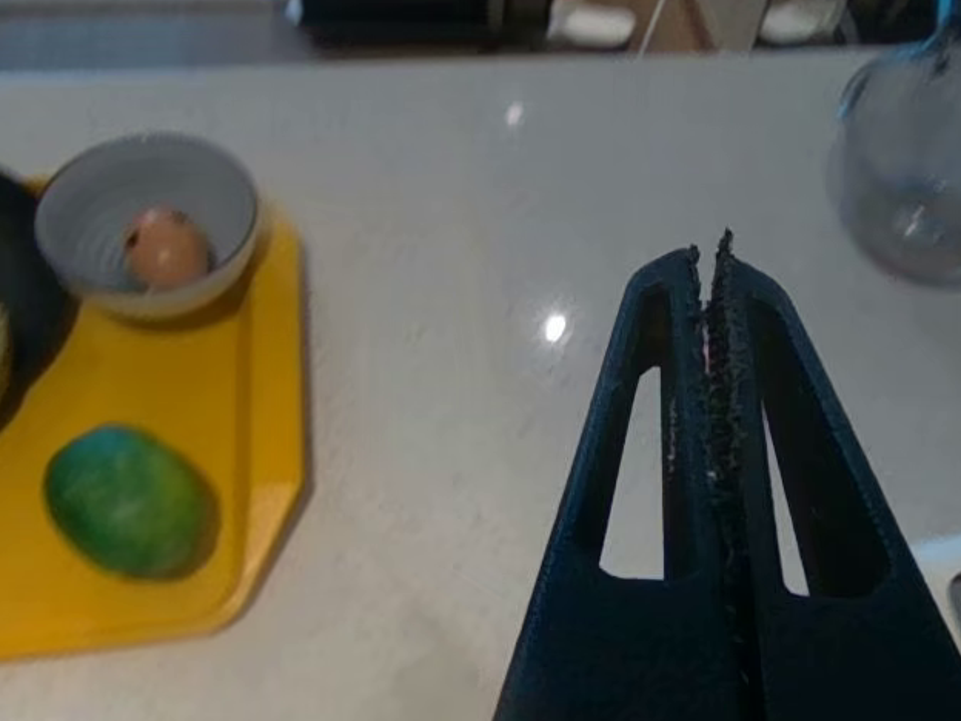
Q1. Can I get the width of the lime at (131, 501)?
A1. I'd put it at 8.2 cm.

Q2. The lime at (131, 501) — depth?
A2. Maybe 45.5 cm.

